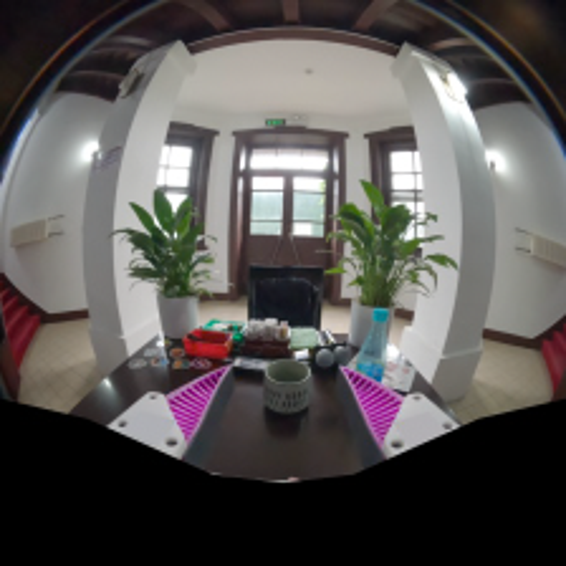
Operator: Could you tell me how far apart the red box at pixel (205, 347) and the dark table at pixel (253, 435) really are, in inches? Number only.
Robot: 13.3
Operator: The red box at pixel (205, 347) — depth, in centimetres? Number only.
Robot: 61.0
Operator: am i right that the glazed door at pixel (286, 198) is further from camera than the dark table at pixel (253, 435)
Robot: Yep
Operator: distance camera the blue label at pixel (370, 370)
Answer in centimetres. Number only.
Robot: 37.3
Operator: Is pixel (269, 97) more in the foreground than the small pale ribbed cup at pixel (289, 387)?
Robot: Nope
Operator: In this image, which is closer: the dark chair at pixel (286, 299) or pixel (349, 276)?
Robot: dark chair at pixel (286, 299)
